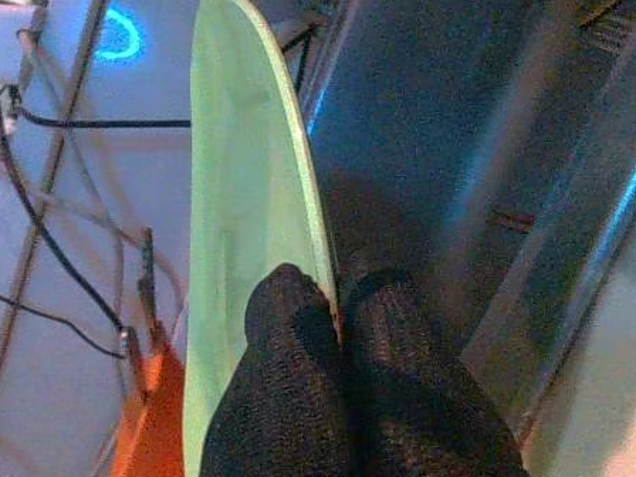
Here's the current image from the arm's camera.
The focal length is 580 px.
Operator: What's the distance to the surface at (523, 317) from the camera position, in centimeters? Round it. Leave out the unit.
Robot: 15
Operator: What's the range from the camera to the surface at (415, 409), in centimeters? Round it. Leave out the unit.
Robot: 6
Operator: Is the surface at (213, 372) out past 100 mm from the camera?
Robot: Yes
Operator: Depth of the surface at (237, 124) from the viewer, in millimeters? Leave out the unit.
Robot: 213
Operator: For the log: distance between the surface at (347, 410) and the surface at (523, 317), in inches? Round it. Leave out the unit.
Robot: 4
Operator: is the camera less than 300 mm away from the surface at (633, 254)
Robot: Yes
